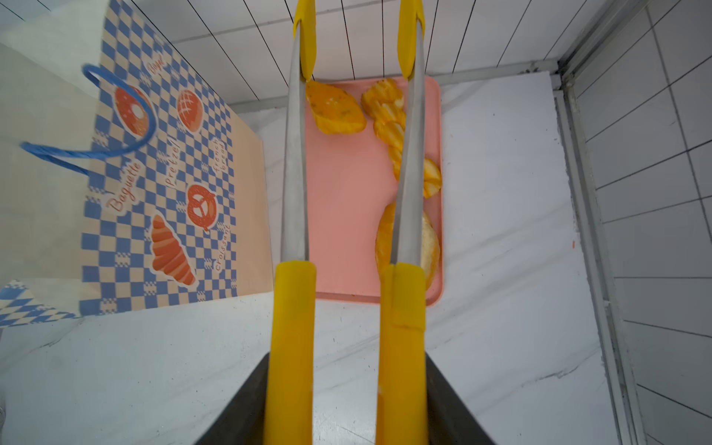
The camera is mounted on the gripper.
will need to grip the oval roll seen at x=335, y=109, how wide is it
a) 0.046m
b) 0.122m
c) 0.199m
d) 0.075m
d)
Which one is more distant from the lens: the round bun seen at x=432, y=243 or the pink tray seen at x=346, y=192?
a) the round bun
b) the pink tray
b)
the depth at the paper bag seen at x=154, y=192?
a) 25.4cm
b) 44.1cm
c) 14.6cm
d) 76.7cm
a)
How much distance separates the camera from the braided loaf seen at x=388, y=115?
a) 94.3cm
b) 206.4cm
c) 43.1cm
c)
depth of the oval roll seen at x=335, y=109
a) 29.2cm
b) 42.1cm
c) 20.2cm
b)
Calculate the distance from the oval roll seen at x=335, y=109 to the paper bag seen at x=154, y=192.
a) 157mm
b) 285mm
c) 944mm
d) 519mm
b)
